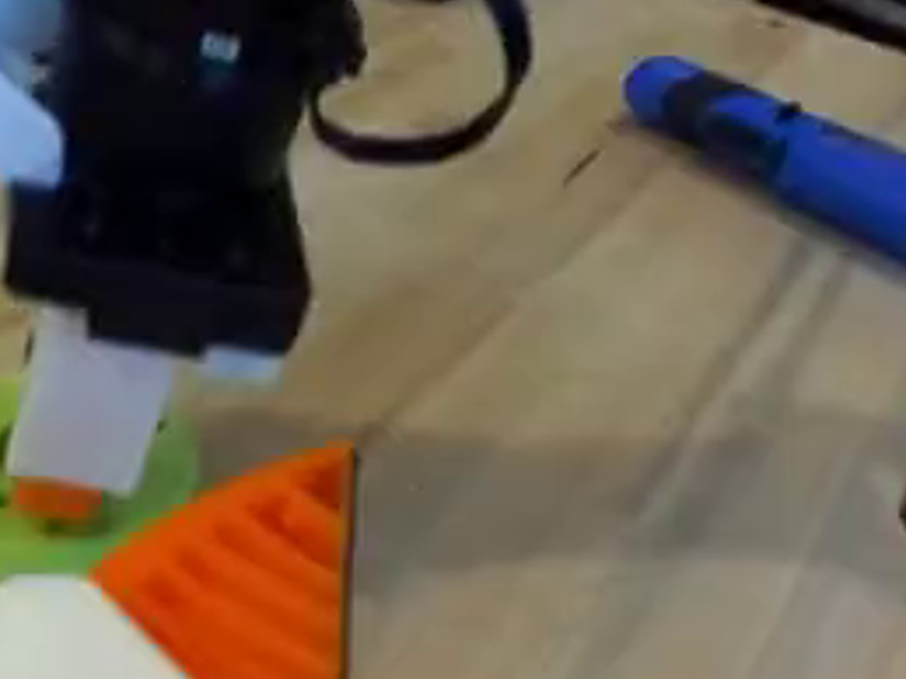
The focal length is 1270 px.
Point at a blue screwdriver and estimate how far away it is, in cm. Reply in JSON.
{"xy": [841, 176], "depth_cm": 61.0}
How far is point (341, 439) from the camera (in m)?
0.449
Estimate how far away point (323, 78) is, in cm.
27.7
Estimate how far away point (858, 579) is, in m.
0.431
